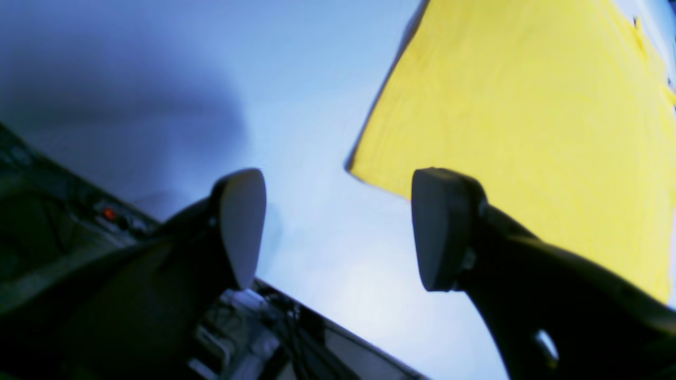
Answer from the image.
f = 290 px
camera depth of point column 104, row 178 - 5.3 in
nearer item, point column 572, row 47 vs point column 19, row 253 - point column 19, row 253
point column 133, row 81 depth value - 5.7 in
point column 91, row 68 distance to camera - 5.4 in
